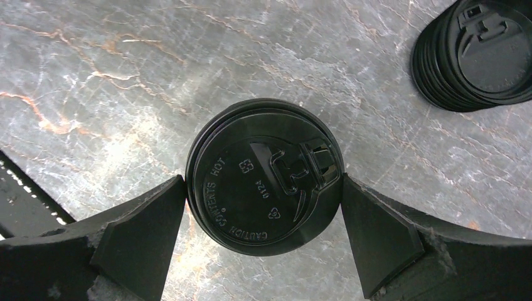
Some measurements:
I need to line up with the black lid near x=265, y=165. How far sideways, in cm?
right 0.2 cm

